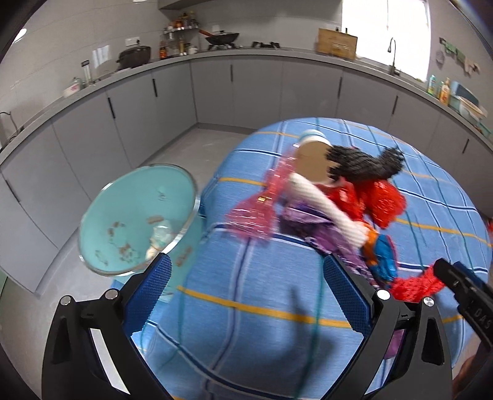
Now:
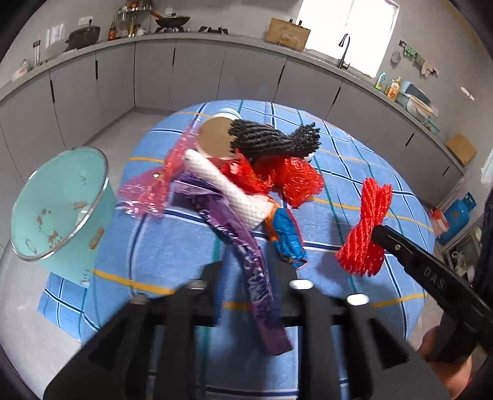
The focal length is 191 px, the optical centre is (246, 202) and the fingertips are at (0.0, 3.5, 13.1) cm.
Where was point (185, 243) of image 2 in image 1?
[294, 267]
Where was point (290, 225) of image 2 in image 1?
[389, 250]
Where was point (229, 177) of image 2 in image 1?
[337, 204]
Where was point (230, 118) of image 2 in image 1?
[326, 142]
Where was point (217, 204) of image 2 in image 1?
[329, 231]
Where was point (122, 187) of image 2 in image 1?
[227, 210]
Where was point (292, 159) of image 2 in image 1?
[380, 182]
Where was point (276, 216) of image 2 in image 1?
[377, 242]
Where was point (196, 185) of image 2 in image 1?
[311, 213]
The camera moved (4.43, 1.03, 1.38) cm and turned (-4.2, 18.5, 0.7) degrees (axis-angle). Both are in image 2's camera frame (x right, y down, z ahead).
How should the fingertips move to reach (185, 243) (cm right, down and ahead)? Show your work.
Match in image 1: (294, 267)
Lens distortion: too large to triangulate
Depth by eye ≈ 16.5 cm
Right of the camera ≈ -5.5 cm
Down from the camera ≈ 3.7 cm
From the fingertips = (right, down, depth) - fingertips = (-5.5, 3.7, 16.5) - (0.0, 3.5, 13.1) = (-5.5, 0.2, 3.4) cm
Would the fingertips close on that exact spot? no
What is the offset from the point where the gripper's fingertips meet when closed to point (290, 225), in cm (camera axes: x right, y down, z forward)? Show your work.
Match in image 1: (389, 250)
Lens distortion: too large to triangulate
Depth by eye ≈ 17.7 cm
Right of the camera = (x - centre x) × depth / focal length = (290 - 246) × 17.7 / 191 = 4.1 cm
Down from the camera = (y - centre y) × depth / focal length = (225 - 202) × 17.7 / 191 = 2.1 cm
From the fingertips = (right, down, depth) - fingertips = (4.1, 2.1, 17.7) - (0.0, 3.5, 13.1) = (4.1, -1.4, 4.6) cm
Would the fingertips close on that exact spot? no
